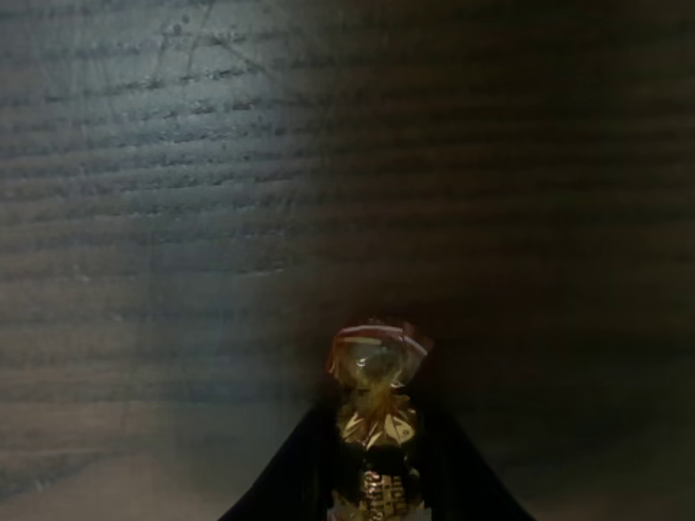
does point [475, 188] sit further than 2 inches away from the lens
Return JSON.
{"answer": true}
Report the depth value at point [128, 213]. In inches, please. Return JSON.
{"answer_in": 3.2}
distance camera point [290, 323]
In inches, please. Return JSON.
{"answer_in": 3.4}
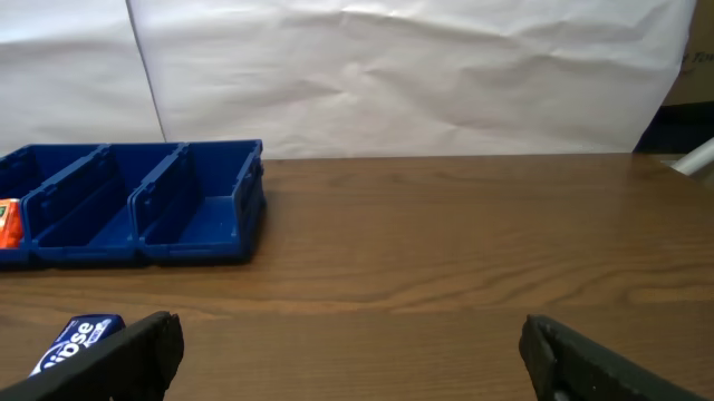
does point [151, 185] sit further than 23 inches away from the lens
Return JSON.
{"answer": false}
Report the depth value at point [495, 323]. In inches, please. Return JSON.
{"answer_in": 12.2}
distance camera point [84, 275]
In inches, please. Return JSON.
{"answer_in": 14.2}
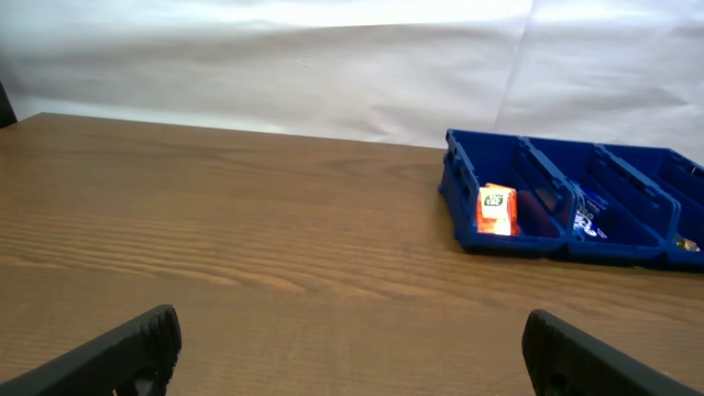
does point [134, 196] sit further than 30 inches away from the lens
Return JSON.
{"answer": false}
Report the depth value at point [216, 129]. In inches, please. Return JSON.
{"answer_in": 24.1}
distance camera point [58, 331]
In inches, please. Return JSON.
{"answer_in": 10.6}
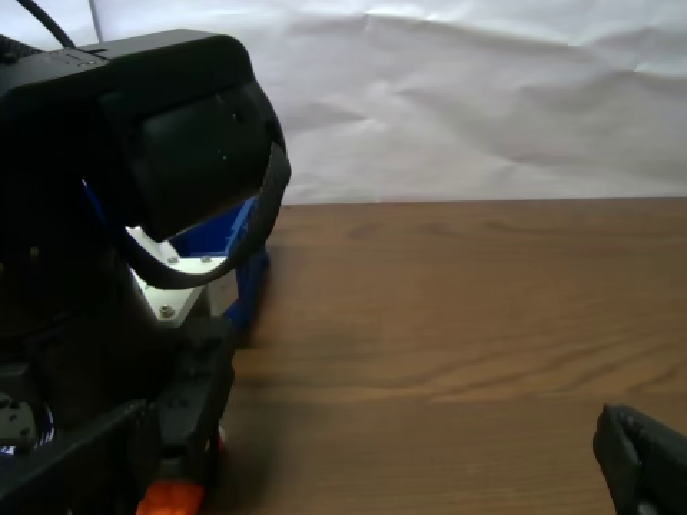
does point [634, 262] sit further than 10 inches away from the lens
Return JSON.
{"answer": true}
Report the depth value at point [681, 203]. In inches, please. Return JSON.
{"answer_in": 23.0}
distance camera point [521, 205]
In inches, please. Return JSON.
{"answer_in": 23.6}
